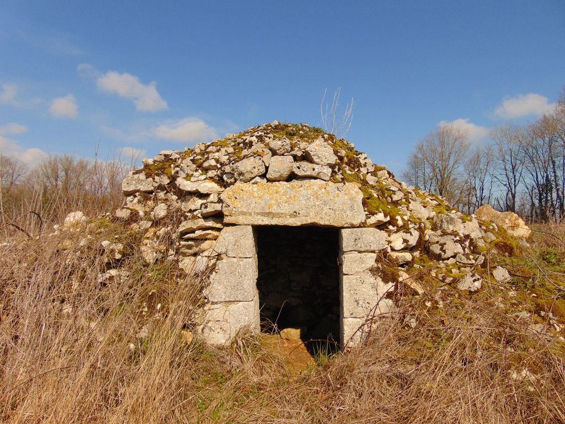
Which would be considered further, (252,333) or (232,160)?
(232,160)

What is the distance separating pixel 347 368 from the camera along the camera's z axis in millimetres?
2863

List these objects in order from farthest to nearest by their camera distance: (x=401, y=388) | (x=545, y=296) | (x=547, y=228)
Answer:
(x=547, y=228) > (x=545, y=296) > (x=401, y=388)

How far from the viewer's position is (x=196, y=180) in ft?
13.2

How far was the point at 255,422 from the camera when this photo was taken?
8.07ft

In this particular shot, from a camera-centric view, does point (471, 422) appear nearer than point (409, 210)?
Yes

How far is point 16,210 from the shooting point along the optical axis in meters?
4.19

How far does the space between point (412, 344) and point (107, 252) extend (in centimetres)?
330

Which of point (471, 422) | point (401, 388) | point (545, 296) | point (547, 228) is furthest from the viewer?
point (547, 228)

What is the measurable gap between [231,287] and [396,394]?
1851mm

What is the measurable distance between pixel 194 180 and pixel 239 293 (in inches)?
60.5

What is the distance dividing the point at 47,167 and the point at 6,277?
3.50m

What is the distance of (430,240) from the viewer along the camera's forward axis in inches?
154

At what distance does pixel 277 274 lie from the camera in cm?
575

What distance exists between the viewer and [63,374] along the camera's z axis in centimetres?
238

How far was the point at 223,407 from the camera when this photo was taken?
2.63 metres

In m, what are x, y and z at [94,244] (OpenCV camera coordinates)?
(-2.13, 0.37, 3.65)

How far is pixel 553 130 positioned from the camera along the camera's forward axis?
20.0 meters

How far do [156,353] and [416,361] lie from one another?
7.34ft

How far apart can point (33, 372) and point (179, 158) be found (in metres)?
3.00

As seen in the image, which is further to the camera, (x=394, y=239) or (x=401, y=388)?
(x=394, y=239)

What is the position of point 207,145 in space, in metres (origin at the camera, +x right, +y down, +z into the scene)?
(-1.10, -0.97, 4.72)

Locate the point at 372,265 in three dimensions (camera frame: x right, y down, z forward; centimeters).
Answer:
(98, 58, 349)
